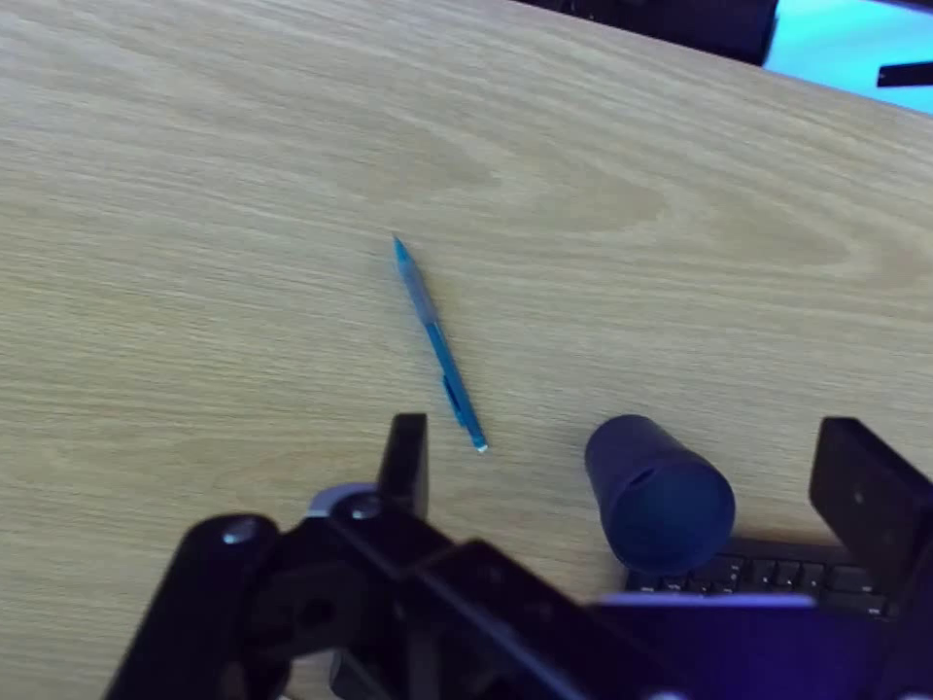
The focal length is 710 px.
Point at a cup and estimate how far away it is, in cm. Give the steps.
Position in the image: (668, 515)
Edge pixels: (641, 416), (686, 573)
Size in the image = √((686 - 641)² + (573 - 416)²) = 163 px
Physical size ≈ 9.9 cm
Depth = focal length × physical size / size in the image = 710 × 9.9 / 163 = 43.1 cm
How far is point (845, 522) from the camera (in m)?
0.148
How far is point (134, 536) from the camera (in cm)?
45.4
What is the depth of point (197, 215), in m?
0.393
